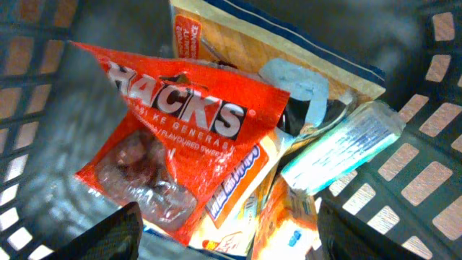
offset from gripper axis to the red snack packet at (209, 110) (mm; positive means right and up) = -12, 23
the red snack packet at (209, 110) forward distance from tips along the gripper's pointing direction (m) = 0.054
